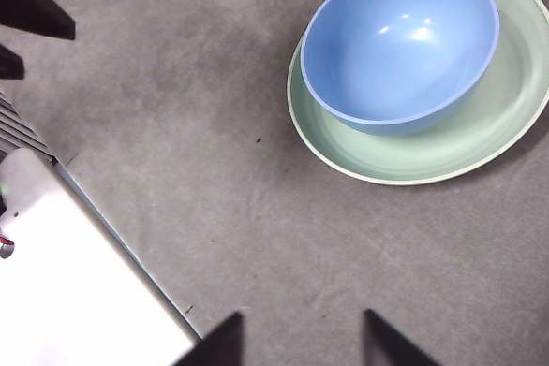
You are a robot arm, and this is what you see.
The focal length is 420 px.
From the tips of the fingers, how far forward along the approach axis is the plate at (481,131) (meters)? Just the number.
0.202
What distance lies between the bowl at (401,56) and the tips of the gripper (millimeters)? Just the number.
291
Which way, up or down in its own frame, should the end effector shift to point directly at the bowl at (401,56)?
up
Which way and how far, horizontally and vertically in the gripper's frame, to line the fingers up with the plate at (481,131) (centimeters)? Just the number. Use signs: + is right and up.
12.8, 2.4
